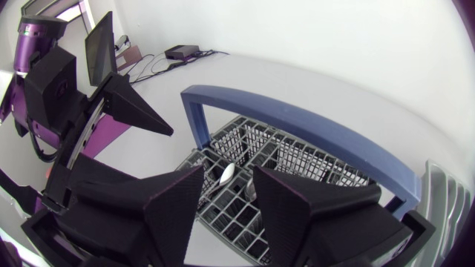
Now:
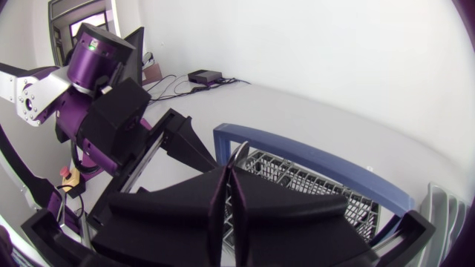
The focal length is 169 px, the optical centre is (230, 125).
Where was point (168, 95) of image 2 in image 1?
[145, 75]
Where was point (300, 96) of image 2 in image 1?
[282, 64]
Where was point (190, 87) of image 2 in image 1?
[167, 65]
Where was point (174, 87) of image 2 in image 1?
[151, 66]
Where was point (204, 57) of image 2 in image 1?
[180, 32]
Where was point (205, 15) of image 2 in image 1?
out of view
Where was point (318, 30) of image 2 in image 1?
out of view
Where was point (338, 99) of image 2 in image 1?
[323, 64]
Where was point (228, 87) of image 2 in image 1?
[206, 60]
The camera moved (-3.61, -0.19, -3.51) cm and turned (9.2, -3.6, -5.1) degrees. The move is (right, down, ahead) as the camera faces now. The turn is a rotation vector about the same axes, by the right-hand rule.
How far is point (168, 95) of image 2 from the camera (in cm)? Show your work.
Match in image 1: (145, 75)
Lens distortion: too large to triangulate
Depth ~ 94.0 cm
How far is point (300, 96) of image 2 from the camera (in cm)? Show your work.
Match in image 1: (282, 64)
Lens distortion: too large to triangulate
Depth ~ 70.8 cm
